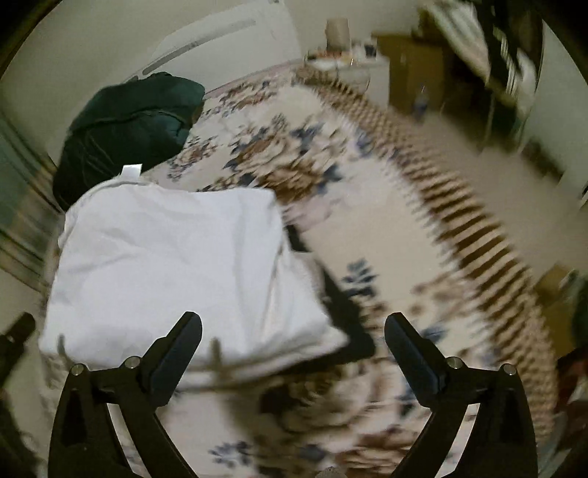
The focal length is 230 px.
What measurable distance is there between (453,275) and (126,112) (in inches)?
40.80

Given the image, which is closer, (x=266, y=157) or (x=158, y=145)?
(x=266, y=157)

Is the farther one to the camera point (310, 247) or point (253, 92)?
point (253, 92)

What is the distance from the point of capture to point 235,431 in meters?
0.213

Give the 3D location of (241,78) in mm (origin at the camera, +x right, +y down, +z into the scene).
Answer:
(-248, -830, 848)

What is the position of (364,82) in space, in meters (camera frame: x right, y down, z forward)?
(0.393, -0.919, 0.947)

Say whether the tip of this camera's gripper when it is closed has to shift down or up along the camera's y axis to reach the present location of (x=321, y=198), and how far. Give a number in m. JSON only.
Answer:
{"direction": "up", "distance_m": 0.121}

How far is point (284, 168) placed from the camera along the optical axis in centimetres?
41.8

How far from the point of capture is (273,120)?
0.527 meters

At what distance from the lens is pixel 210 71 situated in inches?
33.63

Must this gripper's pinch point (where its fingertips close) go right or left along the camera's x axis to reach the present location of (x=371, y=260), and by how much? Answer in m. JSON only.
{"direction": "right", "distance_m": 0.105}

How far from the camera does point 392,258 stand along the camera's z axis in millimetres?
286

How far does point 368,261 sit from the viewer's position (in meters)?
0.292

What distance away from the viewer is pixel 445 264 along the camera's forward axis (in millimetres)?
262

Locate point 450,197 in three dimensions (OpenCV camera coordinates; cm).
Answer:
(26.7, -8.9, 30.9)

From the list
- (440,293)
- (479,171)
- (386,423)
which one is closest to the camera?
(386,423)

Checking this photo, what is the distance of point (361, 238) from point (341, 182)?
4.55 inches

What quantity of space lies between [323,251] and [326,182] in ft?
0.446

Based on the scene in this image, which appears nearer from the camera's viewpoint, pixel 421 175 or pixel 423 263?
pixel 423 263

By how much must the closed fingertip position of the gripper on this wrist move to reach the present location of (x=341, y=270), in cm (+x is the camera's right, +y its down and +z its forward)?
(6.4, -1.0, 16.6)

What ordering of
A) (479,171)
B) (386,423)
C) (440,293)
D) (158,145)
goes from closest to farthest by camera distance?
(386,423)
(440,293)
(158,145)
(479,171)

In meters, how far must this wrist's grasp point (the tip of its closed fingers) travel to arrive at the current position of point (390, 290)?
0.185

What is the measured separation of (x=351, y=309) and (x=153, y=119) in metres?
0.824

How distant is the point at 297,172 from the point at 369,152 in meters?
0.150

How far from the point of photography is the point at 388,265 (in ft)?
0.929

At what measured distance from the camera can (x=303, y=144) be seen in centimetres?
44.6

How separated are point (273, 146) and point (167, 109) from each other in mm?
547
